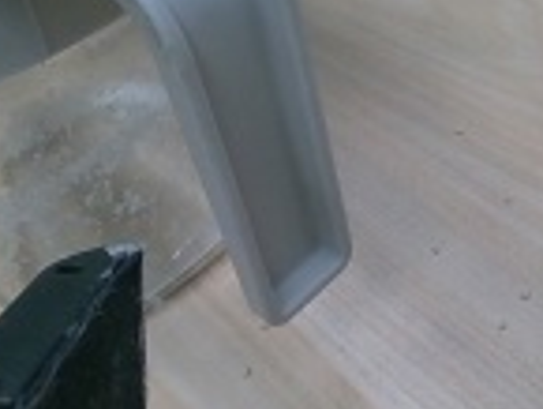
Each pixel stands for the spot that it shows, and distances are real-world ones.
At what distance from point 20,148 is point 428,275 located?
0.288ft

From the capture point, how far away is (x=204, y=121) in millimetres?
114

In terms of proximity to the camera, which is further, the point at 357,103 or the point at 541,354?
the point at 357,103

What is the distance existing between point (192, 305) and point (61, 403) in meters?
0.107

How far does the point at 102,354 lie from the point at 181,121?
0.041 m

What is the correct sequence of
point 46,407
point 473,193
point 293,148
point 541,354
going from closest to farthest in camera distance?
point 46,407, point 293,148, point 541,354, point 473,193

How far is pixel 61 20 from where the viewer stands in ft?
0.422

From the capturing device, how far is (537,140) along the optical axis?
199 mm

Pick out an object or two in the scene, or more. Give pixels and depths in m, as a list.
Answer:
- grey handle (241, 69): 0.117 m

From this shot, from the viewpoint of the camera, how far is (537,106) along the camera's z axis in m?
0.207

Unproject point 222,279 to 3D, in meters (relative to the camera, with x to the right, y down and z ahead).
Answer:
(-0.011, 0.017, 0.184)

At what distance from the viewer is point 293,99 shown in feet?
0.410

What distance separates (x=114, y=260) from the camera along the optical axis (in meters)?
0.096

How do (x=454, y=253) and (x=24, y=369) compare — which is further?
(x=454, y=253)

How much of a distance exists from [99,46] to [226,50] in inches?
1.42

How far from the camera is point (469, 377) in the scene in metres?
0.158

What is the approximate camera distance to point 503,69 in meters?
0.218

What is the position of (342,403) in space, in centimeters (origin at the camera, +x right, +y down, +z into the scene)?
(1.4, 3.9, 15.9)
